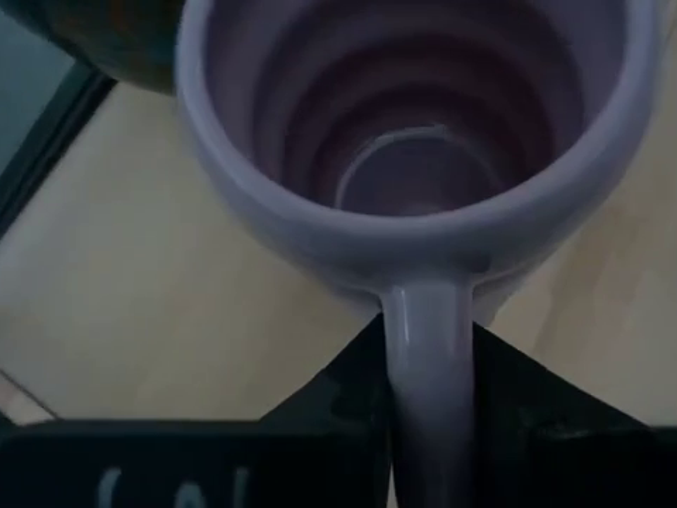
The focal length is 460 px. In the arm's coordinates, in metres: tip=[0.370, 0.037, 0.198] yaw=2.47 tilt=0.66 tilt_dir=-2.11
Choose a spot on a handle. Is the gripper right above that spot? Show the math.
Handle: pixel (428, 302)
Going straight down, the gripper lands at: (427, 337)
Error right in the image: about 0.002 m
Error up in the image: about 0.001 m
Image right, in the arm's axes = (cos(yaw), sin(yaw)) = (cos(2.47), sin(2.47)) = (-0.783, 0.622)
Image up, in the arm's axes = (-sin(yaw), cos(yaw)) = (-0.622, -0.783)
Move = error right * image right + error up * image up = 0.002 * (-0.783, 0.622) + 0.001 * (-0.622, -0.783) = (-0.002, 0.000) m
New position = tip + move = (0.370, 0.037) + (-0.002, 0.000) = (0.368, 0.037) m
Distance to move = sqrt((-0.002)^2 + 0.000^2) = 0.002 m
Lined up (within 0.02 m)? 0.002 < 0.02, so yes
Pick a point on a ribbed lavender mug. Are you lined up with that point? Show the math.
Ribbed lavender mug: pixel (418, 127)
Going straight down, the gripper lands at: (427, 337)
Error right in the image: about 0.000 m
Error up in the image: about 0.071 m
Image right, in the arm's axes = (cos(yaw), sin(yaw)) = (cos(2.47), sin(2.47)) = (-0.783, 0.622)
Image up, in the arm's axes = (-sin(yaw), cos(yaw)) = (-0.622, -0.783)
Move = error right * image right + error up * image up = 0.000 * (-0.783, 0.622) + 0.071 * (-0.622, -0.783) = (-0.044, -0.056) m
New position = tip + move = (0.370, 0.037) + (-0.044, -0.056) = (0.326, -0.019) m
Distance to move = sqrt((-0.044)^2 + (-0.056)^2) = 0.071 m
Lined up (within 0.02 m)? 0.071 >= 0.02, so no
